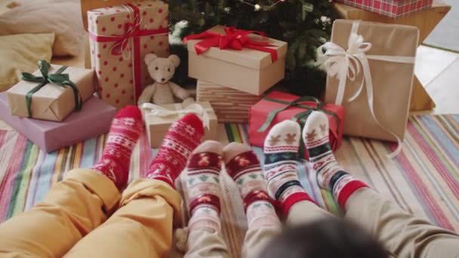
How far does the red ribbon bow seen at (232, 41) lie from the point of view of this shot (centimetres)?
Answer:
approximately 252.1 centimetres
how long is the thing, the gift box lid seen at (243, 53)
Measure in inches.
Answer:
approximately 11.5 inches
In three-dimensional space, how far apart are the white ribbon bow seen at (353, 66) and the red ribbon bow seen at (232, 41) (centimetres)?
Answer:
approximately 37.2 centimetres
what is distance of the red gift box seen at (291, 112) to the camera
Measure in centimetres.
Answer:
approximately 243.7 centimetres
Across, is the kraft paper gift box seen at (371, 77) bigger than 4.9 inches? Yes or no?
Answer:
yes
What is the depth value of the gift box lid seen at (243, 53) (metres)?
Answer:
approximately 2.489 metres
